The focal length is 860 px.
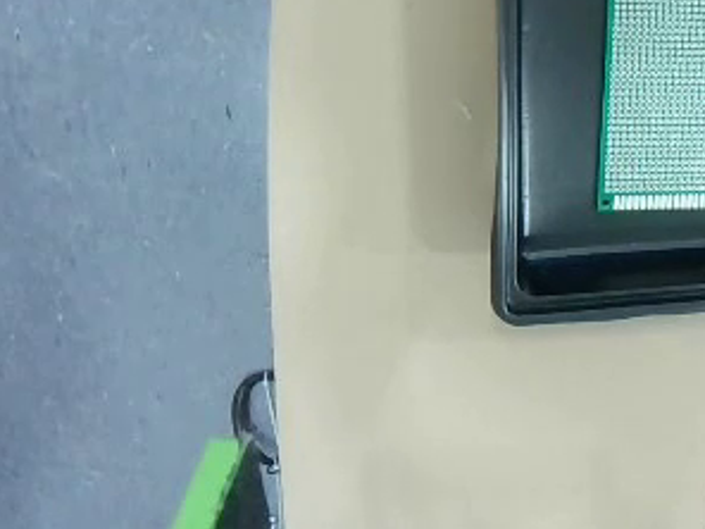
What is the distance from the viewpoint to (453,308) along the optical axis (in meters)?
0.32

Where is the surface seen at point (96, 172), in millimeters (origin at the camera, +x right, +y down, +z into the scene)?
(-389, -131, 1254)

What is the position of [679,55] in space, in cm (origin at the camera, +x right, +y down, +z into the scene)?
(11.1, -7.1, 27.2)

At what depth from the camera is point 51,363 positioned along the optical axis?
1.41m

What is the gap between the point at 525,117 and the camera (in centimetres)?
28.5

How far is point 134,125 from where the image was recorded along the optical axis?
121.8 centimetres

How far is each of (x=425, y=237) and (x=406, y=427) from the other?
0.08m

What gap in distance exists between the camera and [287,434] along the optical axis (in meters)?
0.35

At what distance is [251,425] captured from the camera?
1431 millimetres

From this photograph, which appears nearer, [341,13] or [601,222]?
[341,13]

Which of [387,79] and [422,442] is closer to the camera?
[387,79]

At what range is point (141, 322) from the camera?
1.36 m

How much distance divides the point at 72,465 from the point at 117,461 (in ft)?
0.31

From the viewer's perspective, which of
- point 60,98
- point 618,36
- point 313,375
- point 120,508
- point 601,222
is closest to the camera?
point 618,36

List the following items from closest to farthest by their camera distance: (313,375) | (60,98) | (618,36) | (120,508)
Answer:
1. (618,36)
2. (313,375)
3. (60,98)
4. (120,508)

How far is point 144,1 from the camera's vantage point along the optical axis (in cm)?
113.9

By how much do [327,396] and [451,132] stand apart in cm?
11.8

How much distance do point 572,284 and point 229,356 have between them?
1.14 metres

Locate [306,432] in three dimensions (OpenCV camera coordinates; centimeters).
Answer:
(-2.0, 6.9, 34.7)

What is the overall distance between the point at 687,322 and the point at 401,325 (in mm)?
112

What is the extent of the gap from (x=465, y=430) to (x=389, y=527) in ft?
0.21

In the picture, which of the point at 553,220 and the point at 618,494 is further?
the point at 618,494

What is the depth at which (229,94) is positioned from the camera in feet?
3.91
